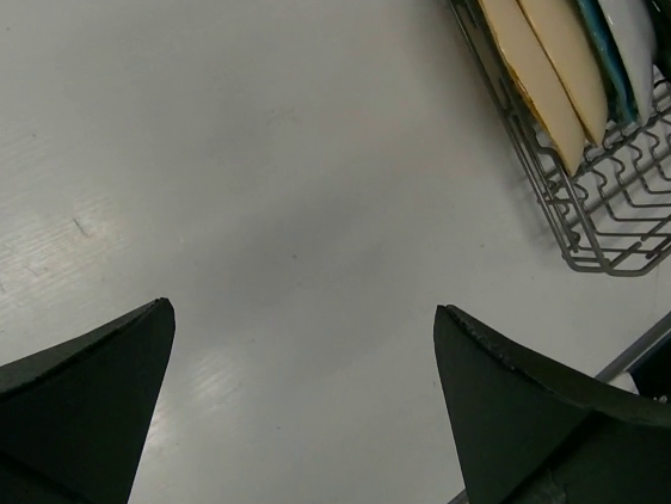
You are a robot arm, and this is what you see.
Q: Find out if the beige plates located at 549,55 is farther than 710 mm from the camera
Answer yes or no.
A: No.
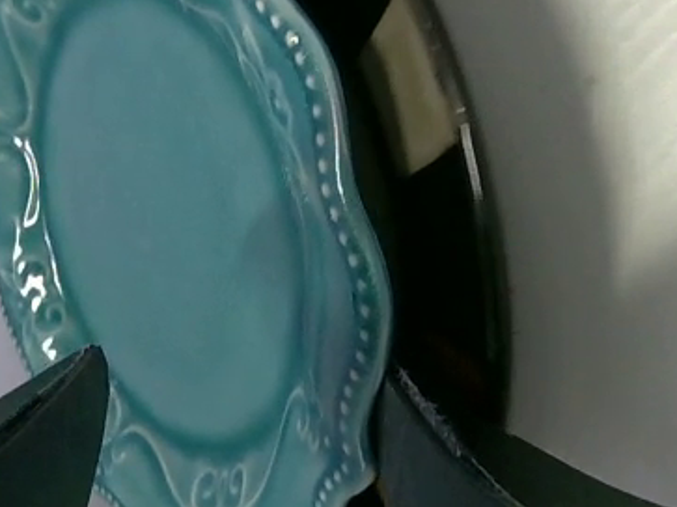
Q: Find out if the dark striped-rim plate located at 429,125 is farther than 290 mm from the camera
Answer yes or no.
A: No.
